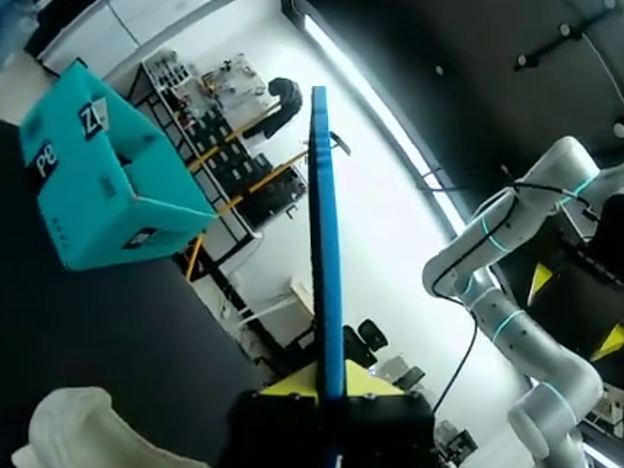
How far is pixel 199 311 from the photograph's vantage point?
0.657m

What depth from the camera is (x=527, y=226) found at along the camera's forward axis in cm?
43.0

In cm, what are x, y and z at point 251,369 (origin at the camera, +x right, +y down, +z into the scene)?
(-15.1, 32.7, 68.7)

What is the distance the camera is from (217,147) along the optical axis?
8.676ft

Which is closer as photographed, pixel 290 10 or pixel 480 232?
pixel 480 232

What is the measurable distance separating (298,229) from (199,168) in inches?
49.35

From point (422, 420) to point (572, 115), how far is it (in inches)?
114.84

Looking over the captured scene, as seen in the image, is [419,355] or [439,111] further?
[419,355]

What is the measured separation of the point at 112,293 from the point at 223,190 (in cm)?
249.7

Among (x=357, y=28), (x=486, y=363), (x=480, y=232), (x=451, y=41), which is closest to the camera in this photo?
(x=480, y=232)

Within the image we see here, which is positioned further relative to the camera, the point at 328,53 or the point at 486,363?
the point at 486,363

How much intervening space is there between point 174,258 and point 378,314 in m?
2.198

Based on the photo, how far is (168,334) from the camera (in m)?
0.477

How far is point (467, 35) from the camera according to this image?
218.8 centimetres

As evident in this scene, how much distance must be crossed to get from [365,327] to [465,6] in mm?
2988

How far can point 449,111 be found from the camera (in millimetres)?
3034

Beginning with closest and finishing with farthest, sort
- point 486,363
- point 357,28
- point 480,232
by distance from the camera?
point 480,232 → point 357,28 → point 486,363

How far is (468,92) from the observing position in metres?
2.706

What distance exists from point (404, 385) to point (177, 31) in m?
4.509

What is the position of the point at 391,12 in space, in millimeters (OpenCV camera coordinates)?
(846, -2532, 2732)

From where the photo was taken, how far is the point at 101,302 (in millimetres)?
360

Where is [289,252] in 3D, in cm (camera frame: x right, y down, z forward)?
(-23.8, 19.8, 323.5)

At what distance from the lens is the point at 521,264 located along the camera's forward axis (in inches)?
122.58
